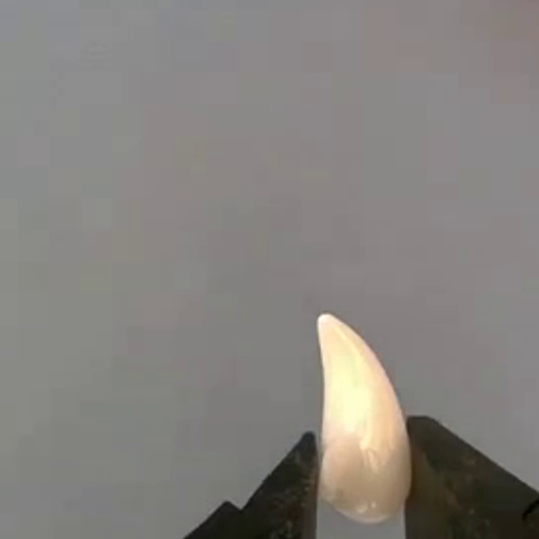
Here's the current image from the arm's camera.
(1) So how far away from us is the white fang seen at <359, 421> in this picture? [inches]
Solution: 4.3
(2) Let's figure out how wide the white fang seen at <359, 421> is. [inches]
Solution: 0.5
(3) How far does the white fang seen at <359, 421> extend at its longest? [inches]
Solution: 1.2
